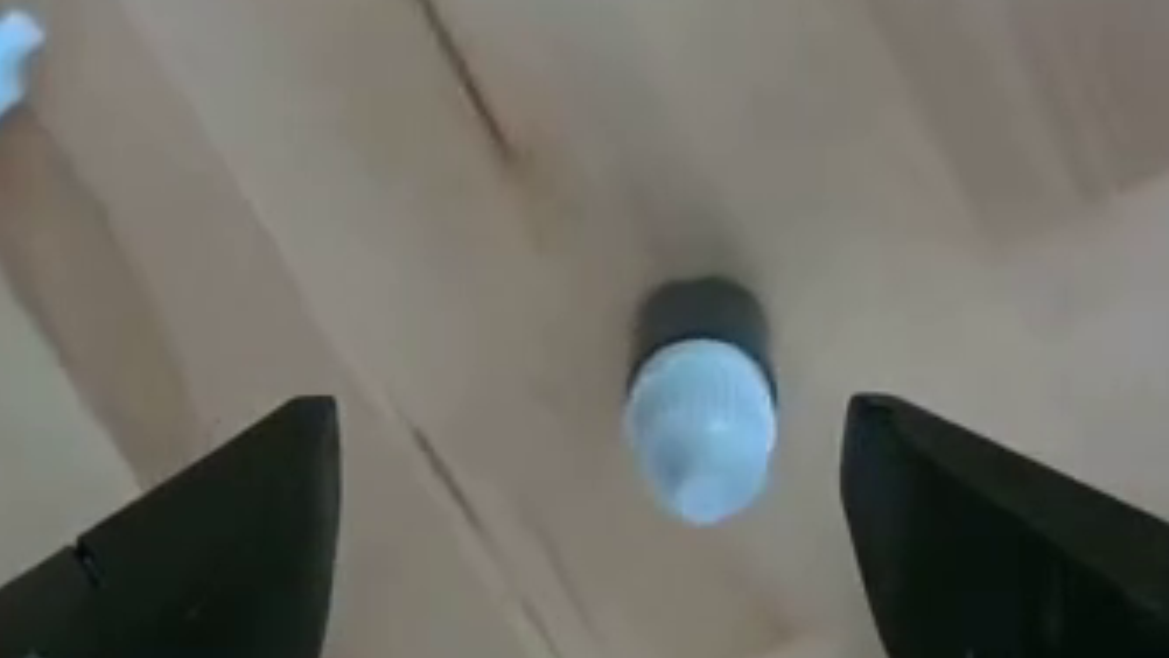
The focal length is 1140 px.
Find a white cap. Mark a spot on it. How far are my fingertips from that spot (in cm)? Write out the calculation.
Where the fingertips would meet: pixel (619, 459), depth ≈ 10.9 cm
White cap: pixel (698, 411), depth ≈ 13.7 cm
Forward = object depth - fingertip depth = 13.7 - 10.9 = 2.8 cm
Right of the fingertips ≈ 1.2 cm
Down from the fingertips ≈ -0.1 cm
Distance = √(forward² + right² + down²) = √(2.8² + 1.2² + (-0.1)²) = 3.0 cm
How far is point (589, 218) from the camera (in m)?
0.162
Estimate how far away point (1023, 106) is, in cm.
14.8
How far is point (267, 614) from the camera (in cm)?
8.3
